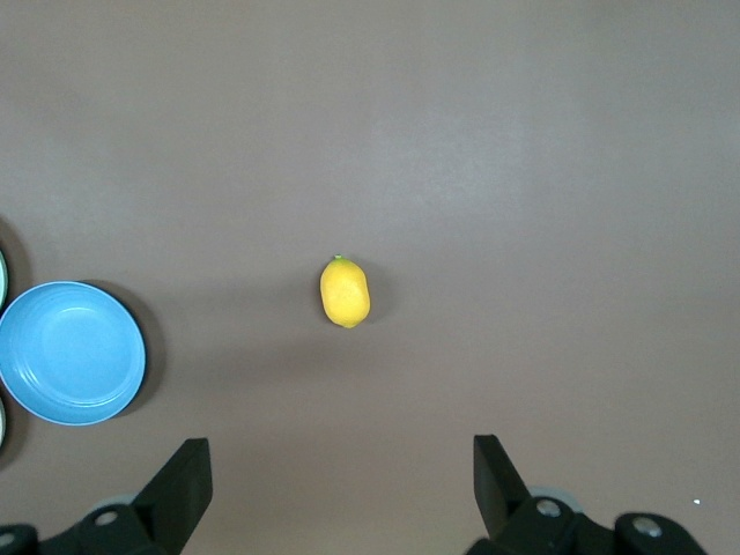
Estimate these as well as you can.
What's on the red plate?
The fully visible plate is blue, not red, and it's empty.

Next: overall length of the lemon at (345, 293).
The real-world length of the lemon at (345, 293) comes to approximately 9.2 cm.

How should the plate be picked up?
Grip it by the rim.

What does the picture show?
A yellow lemon and a blue plate rest on a plain greyish surface, with parts of other round items at the left edge and black gripper fingers at the bottom.

